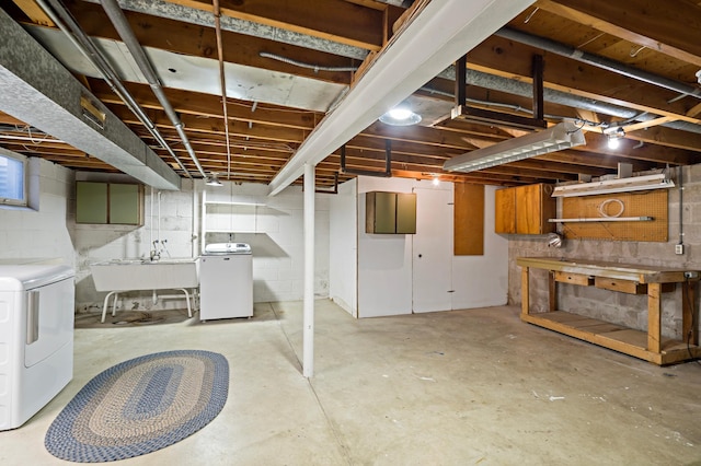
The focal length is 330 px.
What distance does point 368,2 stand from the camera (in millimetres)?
1318

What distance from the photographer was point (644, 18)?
136 cm

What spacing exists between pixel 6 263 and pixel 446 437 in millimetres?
4668

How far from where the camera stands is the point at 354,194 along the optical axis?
4.96 m

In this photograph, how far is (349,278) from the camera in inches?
201

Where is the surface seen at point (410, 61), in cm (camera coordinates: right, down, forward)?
(22, -64, 123)

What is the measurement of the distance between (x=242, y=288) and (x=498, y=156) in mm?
3645

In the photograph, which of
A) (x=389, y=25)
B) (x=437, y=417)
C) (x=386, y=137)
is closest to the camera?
(x=389, y=25)

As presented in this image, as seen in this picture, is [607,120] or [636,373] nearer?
[607,120]

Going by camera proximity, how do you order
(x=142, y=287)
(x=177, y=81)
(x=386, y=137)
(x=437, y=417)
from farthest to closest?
1. (x=142, y=287)
2. (x=386, y=137)
3. (x=437, y=417)
4. (x=177, y=81)

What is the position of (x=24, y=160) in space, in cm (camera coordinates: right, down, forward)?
(-378, -85, 380)

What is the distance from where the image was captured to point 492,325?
4.52m

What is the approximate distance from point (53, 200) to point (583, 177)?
7.23m

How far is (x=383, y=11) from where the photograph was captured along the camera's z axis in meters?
1.41

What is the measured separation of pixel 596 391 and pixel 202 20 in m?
3.64

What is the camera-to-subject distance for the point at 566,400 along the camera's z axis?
251cm

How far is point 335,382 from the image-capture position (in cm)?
280

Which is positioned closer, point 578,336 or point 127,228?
point 578,336

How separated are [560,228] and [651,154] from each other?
173 centimetres

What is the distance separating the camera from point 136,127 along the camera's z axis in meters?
2.79

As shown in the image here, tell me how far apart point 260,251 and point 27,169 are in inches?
123

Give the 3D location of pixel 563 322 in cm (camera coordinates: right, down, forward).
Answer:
(276, 116, 425)

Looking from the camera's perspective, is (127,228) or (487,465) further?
(127,228)
